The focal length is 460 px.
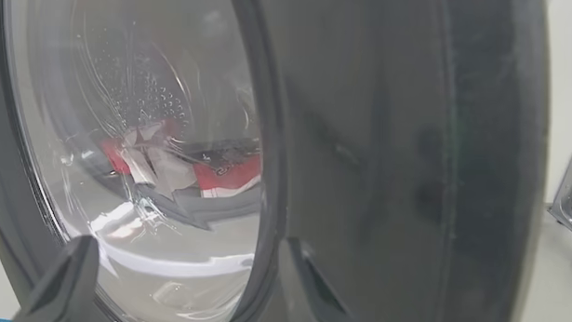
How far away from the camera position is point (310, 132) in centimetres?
13.1

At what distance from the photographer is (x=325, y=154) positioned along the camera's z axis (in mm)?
129

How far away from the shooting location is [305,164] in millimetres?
136

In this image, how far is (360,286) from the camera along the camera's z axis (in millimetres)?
128
